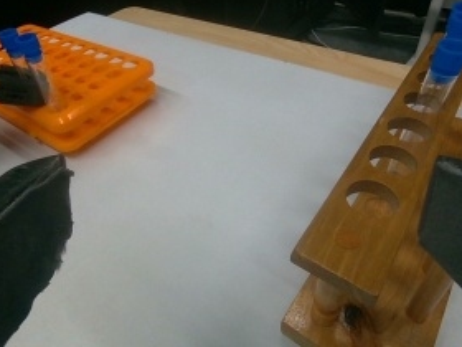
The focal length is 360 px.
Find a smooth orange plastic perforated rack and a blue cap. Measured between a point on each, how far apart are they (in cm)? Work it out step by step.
Smooth orange plastic perforated rack: at (104, 86), depth ≈ 33.7 cm
Blue cap: at (454, 50), depth ≈ 18.6 cm
Offset in the image plane ≈ 22.6 cm
Depth offset = 33.7 − 18.6 = 15.1 cm
Total distance = √(offset in the image plane² + depth offset²) = √(22.6² + 15.1²) = 27.2 cm
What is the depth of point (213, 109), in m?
0.376
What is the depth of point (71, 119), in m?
0.308
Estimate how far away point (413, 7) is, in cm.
188.0
